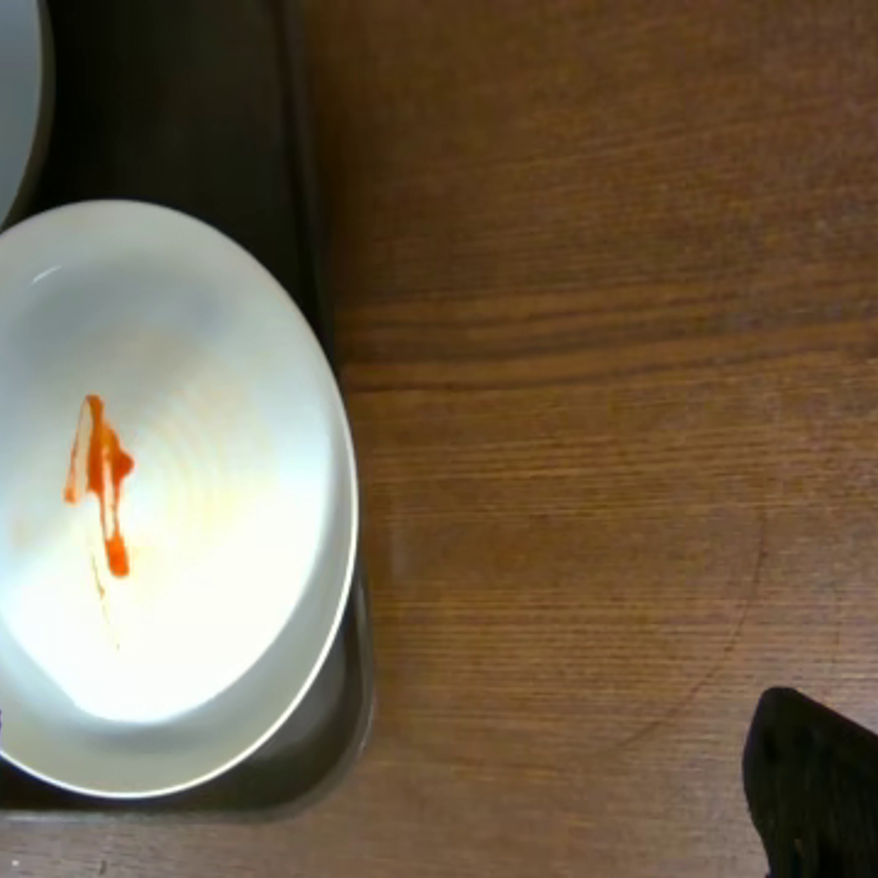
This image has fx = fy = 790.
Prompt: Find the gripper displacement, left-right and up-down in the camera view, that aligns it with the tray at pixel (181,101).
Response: left by 2.6 inches, then up by 2.5 inches

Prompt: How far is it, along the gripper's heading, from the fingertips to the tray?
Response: around 8.8 inches

